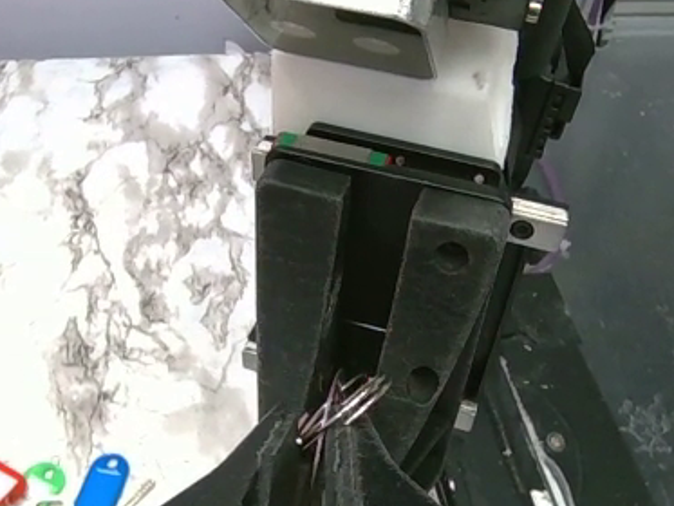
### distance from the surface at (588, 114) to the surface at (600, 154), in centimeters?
5.6

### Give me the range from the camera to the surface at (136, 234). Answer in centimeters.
52.1

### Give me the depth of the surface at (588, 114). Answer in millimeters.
674

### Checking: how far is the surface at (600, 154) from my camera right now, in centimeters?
63.6

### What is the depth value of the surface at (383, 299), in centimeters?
17.9

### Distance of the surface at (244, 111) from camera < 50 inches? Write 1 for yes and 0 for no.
1

